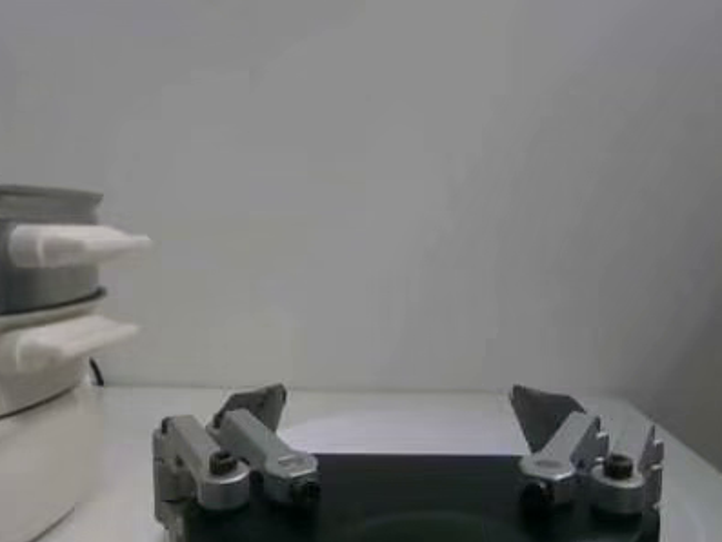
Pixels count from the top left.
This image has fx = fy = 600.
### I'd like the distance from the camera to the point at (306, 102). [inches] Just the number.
28.0

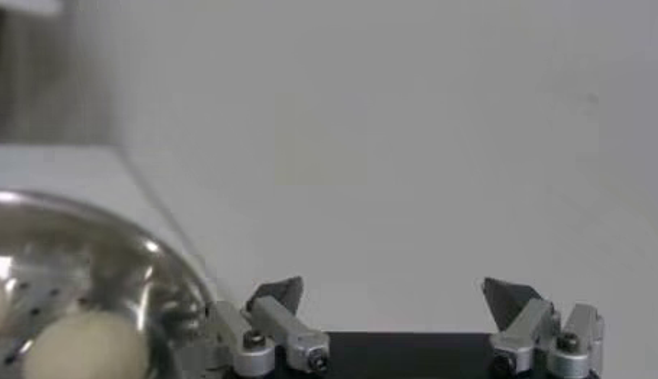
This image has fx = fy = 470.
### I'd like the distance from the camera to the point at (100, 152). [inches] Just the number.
34.9

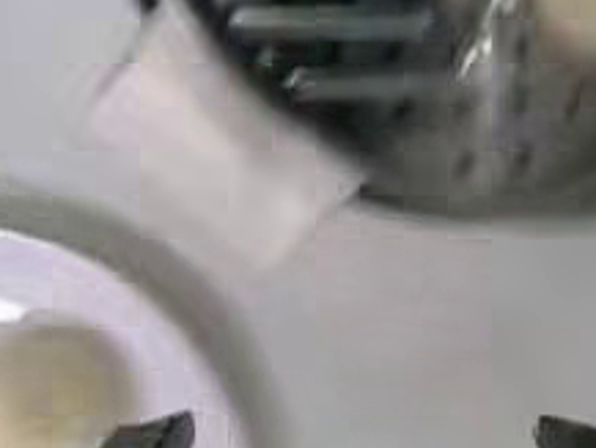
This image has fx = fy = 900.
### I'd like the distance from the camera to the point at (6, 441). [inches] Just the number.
17.6

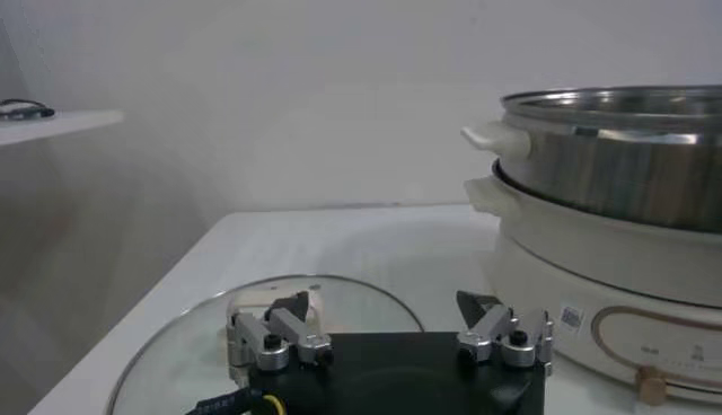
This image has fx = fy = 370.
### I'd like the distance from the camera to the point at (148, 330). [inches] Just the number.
15.6

